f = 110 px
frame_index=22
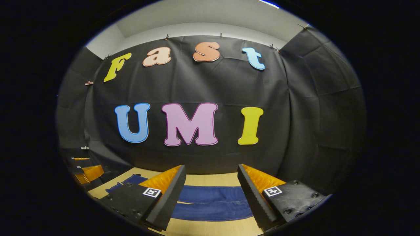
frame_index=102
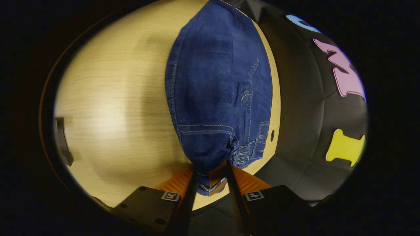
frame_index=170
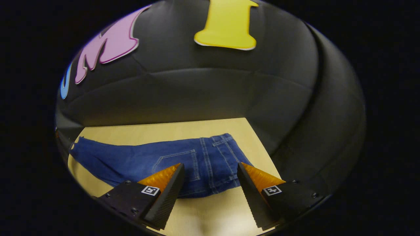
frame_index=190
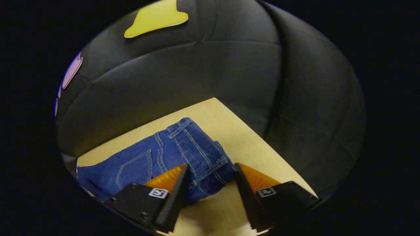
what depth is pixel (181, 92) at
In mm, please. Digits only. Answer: 255
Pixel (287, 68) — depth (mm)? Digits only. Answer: 299
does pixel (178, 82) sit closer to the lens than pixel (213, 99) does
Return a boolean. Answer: True
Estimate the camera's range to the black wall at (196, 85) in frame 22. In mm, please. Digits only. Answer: 568
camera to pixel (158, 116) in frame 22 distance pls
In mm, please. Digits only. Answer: 564
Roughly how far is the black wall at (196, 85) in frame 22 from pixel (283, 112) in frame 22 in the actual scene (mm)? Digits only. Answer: 655
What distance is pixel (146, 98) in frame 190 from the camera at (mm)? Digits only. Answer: 219
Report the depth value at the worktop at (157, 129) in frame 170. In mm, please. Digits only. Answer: 343
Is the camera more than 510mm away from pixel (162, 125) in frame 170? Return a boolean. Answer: False
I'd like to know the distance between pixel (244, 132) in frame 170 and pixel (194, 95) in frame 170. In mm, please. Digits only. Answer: 205
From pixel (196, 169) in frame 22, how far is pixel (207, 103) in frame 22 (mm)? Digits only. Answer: 491
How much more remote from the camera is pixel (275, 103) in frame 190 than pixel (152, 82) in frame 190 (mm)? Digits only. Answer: 236
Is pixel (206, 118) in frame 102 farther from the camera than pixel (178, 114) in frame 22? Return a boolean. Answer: False
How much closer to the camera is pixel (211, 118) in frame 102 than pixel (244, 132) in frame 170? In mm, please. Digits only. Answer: 237
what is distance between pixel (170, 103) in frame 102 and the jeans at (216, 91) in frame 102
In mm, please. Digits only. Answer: 46
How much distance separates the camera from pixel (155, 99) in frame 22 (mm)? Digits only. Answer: 556
